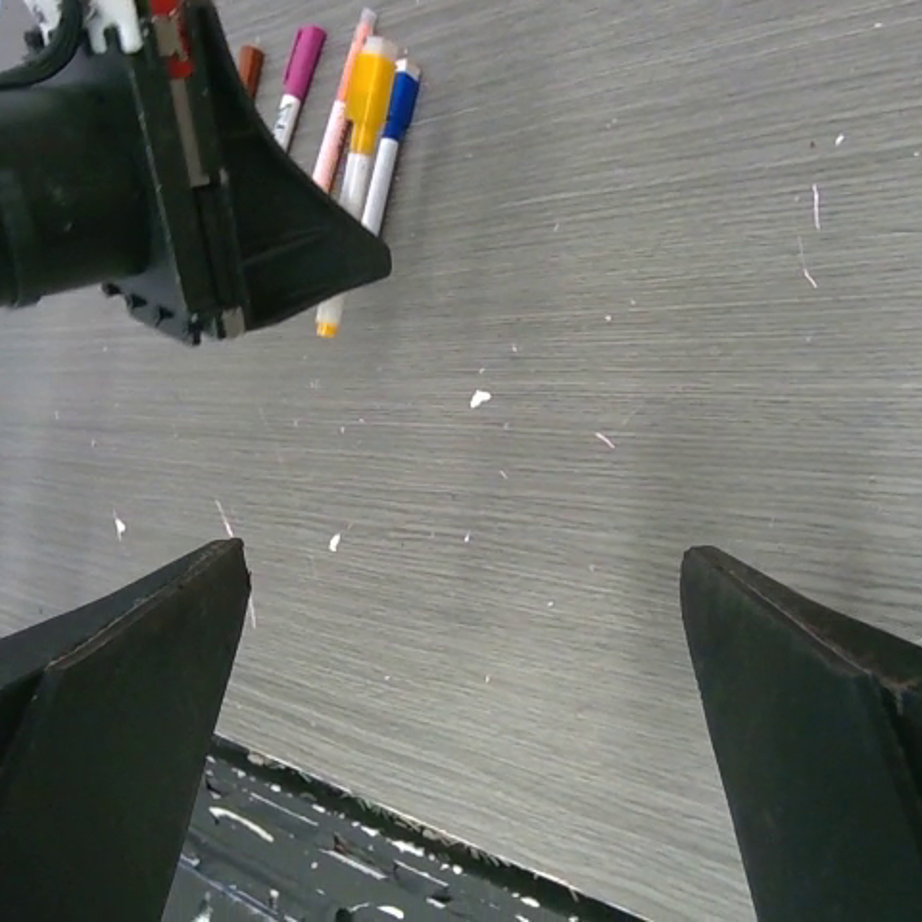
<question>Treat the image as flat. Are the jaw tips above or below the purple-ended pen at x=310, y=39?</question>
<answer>Below</answer>
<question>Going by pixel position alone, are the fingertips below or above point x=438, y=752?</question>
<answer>Above</answer>
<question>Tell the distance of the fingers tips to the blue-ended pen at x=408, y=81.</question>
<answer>About 311 millimeters</answer>
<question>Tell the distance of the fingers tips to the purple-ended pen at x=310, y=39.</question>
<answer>About 386 millimeters</answer>
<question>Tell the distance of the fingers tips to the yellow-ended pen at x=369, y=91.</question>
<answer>About 314 millimeters</answer>
